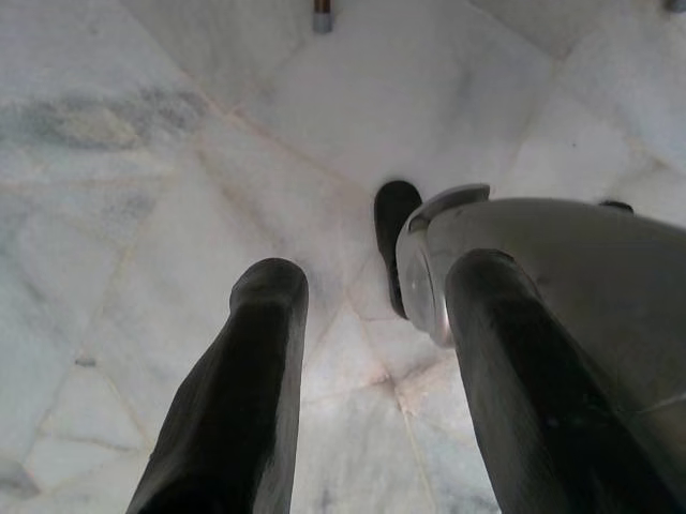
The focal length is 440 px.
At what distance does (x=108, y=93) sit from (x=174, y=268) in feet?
0.810

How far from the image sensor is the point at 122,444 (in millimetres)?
651

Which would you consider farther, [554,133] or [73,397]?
[73,397]

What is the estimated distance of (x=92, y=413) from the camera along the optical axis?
0.646m

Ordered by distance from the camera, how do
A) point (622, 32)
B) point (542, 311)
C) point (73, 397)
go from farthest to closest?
point (73, 397), point (622, 32), point (542, 311)

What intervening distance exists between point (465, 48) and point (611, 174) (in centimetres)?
25.8

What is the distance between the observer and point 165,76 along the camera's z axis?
574 mm

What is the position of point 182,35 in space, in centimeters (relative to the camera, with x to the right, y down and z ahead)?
(-21.3, -28.5, 56.7)

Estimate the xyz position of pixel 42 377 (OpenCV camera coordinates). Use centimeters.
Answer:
(-44.7, 18.0, 64.0)

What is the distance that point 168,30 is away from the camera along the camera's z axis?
22.29 inches

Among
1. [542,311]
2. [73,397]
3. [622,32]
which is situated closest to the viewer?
[542,311]

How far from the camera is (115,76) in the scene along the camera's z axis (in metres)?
0.576

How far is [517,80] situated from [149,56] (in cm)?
48.3

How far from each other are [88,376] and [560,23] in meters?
0.812

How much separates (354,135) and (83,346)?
49.1cm

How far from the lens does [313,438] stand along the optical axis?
0.645m

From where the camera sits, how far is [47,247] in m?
0.613

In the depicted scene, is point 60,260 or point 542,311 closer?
point 542,311

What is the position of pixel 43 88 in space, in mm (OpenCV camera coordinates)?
(-404, -222, 581)

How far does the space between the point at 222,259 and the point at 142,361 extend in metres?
0.195

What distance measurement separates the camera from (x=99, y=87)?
22.78 inches

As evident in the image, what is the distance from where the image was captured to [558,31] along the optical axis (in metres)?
0.564
